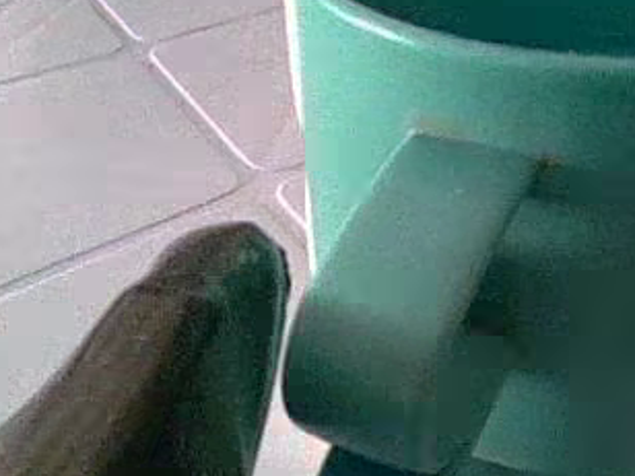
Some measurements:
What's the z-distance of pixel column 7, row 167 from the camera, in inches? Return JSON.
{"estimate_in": 9}
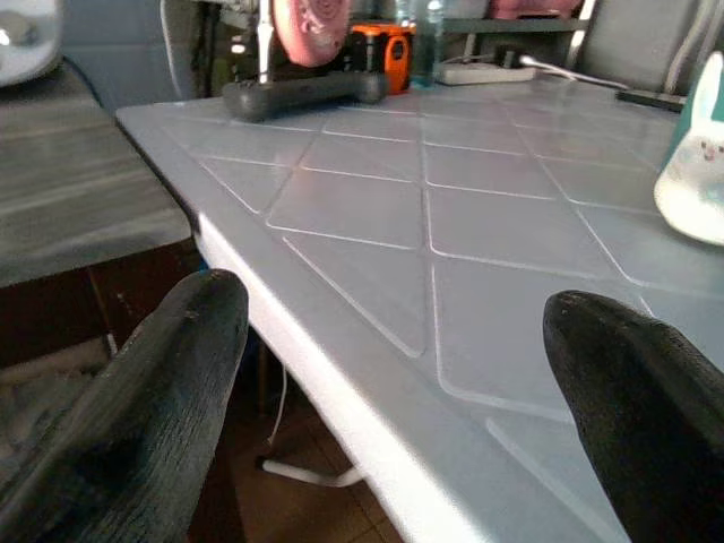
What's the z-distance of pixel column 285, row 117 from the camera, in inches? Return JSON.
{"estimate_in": 20}
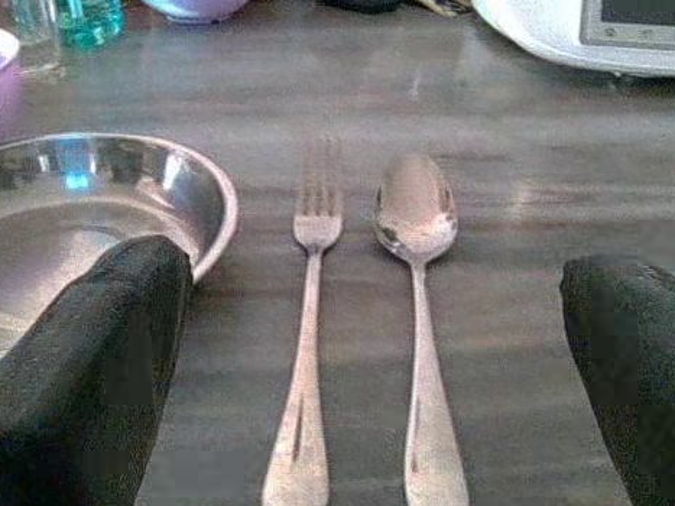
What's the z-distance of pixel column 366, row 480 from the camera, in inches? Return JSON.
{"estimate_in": 7}
